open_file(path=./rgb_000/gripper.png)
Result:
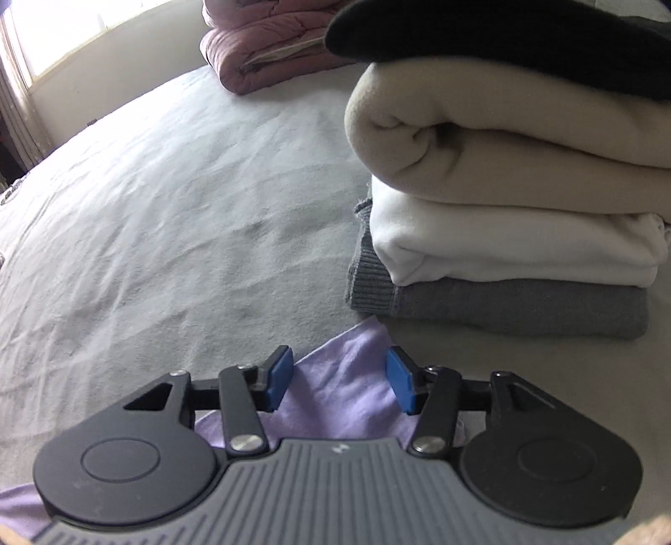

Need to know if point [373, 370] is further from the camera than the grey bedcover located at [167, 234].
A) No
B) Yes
A)
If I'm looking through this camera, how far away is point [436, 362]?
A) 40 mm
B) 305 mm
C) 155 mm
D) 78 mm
C)
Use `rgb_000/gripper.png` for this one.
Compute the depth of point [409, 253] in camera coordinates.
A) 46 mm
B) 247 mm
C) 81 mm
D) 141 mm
D)
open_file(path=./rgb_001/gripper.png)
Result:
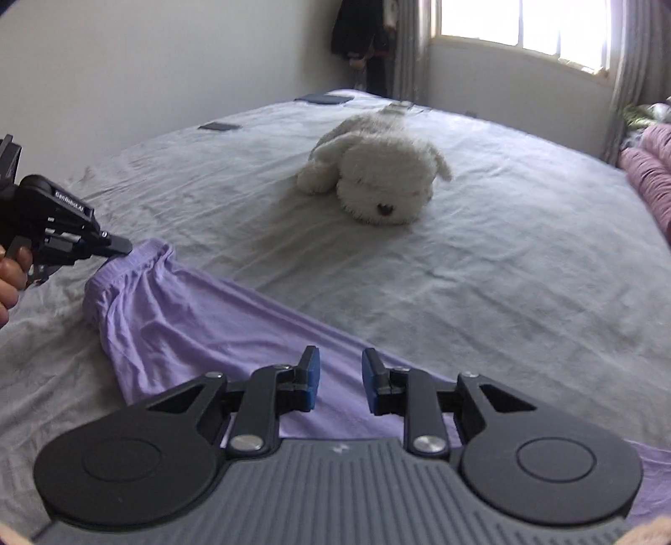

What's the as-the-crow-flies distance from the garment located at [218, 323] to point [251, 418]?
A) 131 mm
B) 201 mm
B)
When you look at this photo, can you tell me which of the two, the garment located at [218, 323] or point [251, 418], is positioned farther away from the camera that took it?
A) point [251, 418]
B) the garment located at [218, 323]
B)
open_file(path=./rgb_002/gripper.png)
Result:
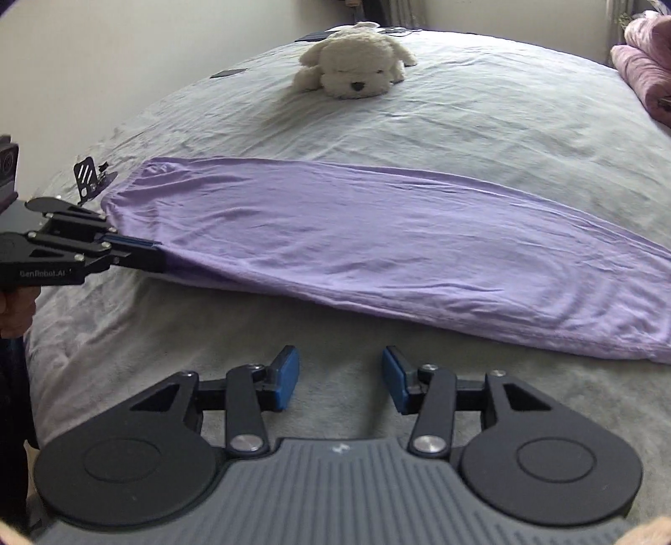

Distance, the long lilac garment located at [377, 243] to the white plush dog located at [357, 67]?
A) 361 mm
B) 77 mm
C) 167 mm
A)
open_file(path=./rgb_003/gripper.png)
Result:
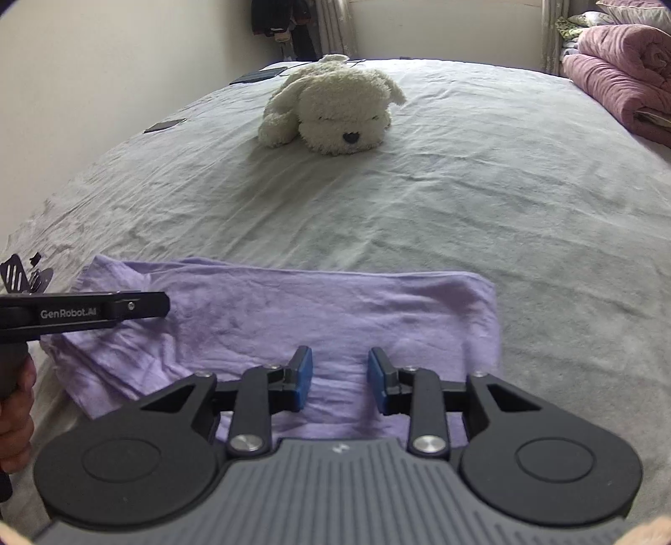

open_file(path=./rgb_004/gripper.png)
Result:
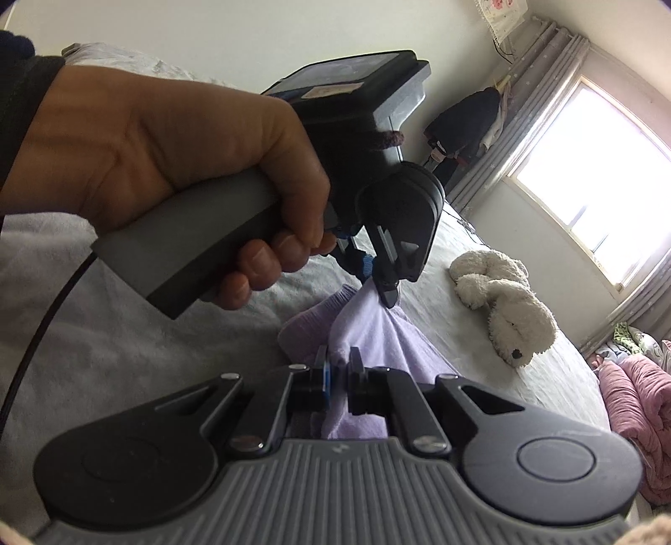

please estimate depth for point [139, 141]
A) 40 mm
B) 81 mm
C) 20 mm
B)
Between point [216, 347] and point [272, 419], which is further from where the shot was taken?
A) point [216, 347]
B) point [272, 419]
A)
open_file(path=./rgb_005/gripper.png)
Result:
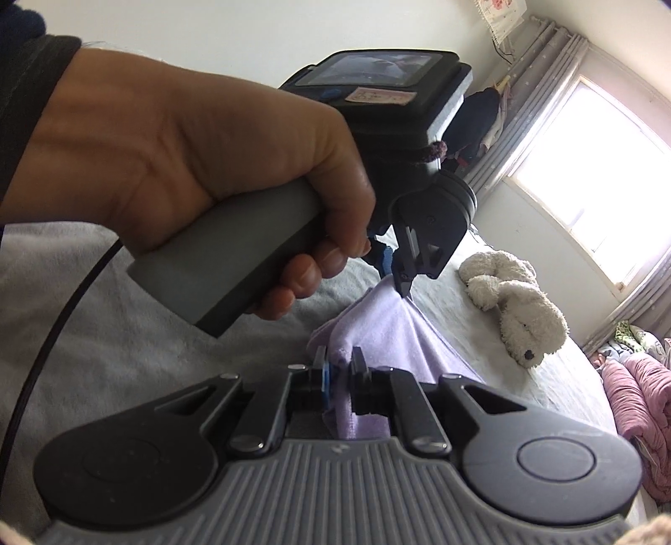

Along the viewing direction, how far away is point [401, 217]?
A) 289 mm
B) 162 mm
B)
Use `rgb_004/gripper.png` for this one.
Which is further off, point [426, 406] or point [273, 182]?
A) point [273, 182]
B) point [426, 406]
A)
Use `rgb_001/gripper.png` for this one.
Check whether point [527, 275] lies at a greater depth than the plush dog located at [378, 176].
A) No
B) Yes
A)
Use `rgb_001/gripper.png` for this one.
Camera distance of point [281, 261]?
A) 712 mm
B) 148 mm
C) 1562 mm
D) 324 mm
D)
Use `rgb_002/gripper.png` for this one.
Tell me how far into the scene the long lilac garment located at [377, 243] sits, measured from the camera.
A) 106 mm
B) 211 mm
B)
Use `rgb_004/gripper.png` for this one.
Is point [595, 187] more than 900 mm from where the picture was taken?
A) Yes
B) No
A)
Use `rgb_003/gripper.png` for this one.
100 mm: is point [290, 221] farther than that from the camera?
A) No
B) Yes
B)
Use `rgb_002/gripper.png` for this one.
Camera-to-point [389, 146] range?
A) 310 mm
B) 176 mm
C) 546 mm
A)
